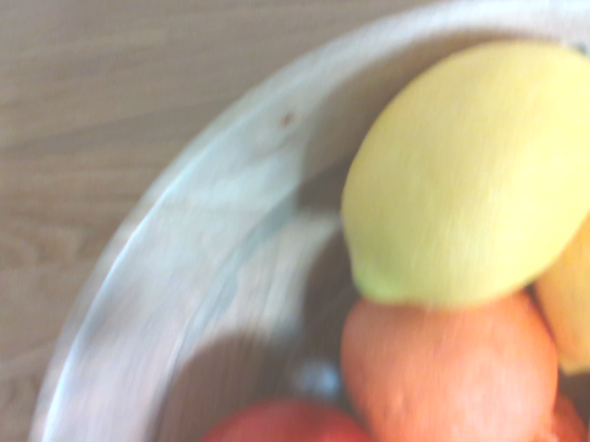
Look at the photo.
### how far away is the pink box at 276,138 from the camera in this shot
not visible

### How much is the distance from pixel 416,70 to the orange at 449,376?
9.7 cm

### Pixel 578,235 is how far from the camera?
20.0 cm

